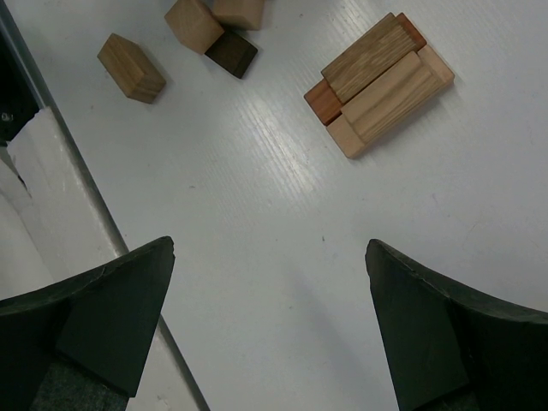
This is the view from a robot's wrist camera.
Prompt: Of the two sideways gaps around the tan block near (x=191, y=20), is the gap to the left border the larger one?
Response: no

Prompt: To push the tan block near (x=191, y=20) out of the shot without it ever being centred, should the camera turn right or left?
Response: right

